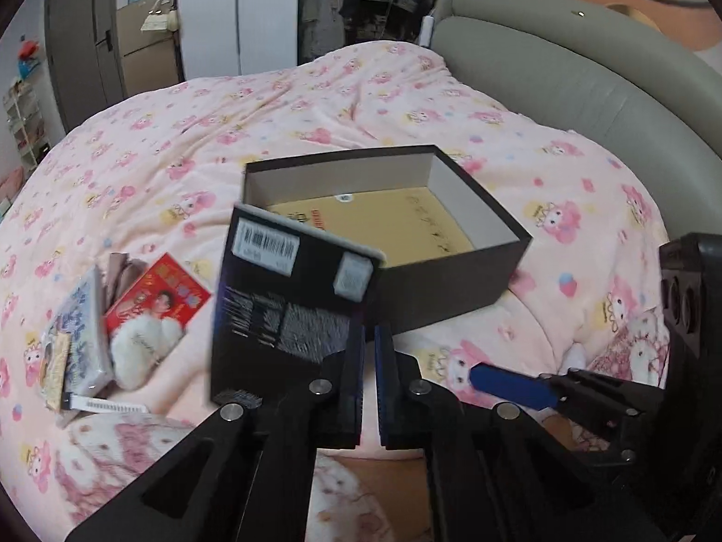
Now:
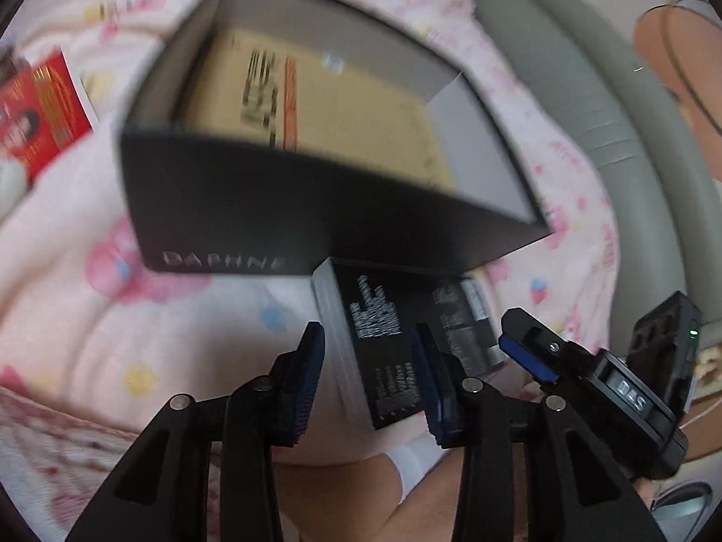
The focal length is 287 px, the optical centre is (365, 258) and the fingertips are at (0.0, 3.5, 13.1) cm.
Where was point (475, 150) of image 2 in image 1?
[468, 204]
